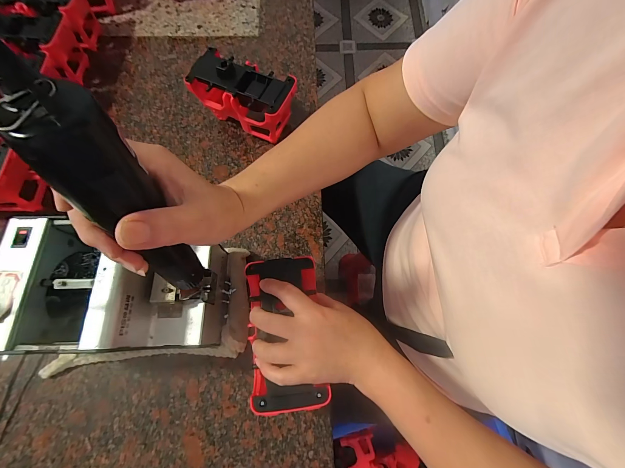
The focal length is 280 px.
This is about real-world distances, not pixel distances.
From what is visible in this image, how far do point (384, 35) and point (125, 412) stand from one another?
1.897m

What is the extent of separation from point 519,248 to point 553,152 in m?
0.061

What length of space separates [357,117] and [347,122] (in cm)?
1.1

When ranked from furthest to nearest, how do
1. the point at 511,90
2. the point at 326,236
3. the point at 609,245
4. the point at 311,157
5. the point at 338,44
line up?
the point at 338,44 → the point at 326,236 → the point at 311,157 → the point at 511,90 → the point at 609,245

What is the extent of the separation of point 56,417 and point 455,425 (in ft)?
1.495

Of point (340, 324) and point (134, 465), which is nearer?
point (340, 324)

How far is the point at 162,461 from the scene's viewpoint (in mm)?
332

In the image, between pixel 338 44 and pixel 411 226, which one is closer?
pixel 411 226

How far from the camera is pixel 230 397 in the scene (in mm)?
355

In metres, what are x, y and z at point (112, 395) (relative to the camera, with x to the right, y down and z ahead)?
(-0.251, 0.204, 0.355)

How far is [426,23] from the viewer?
156.5 centimetres

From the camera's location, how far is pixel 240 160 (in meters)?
0.473

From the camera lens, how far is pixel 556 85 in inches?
6.45

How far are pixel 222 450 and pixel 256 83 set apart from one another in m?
0.495

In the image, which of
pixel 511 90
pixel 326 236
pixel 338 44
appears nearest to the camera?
pixel 511 90

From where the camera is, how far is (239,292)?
37.7cm

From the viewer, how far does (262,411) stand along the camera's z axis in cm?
27.4

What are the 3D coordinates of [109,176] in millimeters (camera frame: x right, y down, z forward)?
(-95, -27, 132)

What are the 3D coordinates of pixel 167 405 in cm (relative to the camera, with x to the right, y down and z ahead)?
(-18.1, 21.4, 35.1)

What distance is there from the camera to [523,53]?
17.5 centimetres

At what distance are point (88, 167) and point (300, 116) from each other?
43.6 centimetres

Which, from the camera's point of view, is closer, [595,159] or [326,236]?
[595,159]

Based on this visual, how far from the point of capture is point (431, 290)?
11.85 inches
